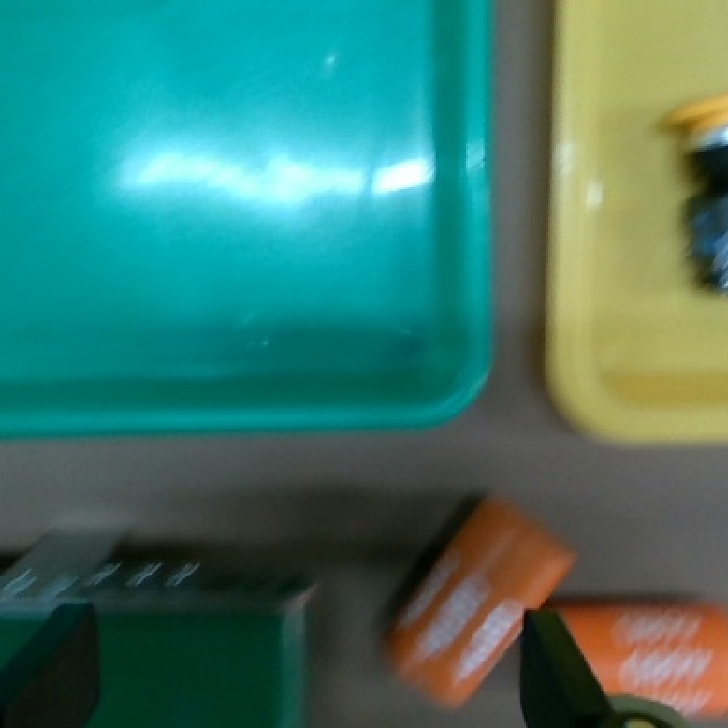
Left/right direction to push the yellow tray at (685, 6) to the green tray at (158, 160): left.
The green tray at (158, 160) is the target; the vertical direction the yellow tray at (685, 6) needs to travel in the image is down.
